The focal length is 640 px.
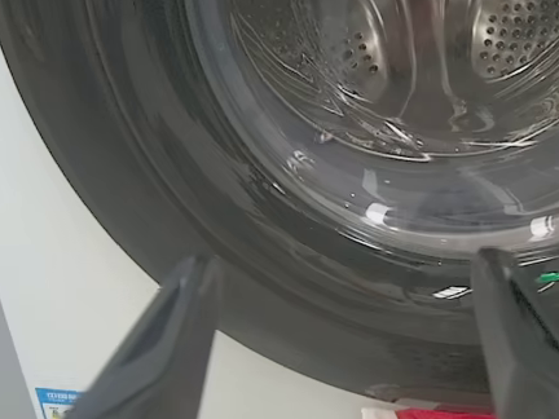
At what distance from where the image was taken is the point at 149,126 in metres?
0.34

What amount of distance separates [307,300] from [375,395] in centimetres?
7.2

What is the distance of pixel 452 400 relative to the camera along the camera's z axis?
1.258 feet

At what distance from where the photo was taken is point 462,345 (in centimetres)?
38.2

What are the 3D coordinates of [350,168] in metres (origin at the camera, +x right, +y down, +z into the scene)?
(0.043, -0.025, 0.388)

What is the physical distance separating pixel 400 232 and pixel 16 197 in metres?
0.23

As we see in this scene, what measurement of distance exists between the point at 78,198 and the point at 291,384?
8.06 inches

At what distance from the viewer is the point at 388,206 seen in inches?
15.24

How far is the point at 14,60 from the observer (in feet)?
1.03

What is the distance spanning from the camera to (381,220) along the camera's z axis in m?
0.38

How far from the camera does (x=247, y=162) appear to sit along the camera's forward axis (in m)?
0.37

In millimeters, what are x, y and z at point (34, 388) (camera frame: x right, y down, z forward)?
(-181, 133, 508)

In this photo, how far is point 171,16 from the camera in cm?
33.1

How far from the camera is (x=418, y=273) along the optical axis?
0.38 metres

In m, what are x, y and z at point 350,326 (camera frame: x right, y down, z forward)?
(0.043, 0.071, 0.389)
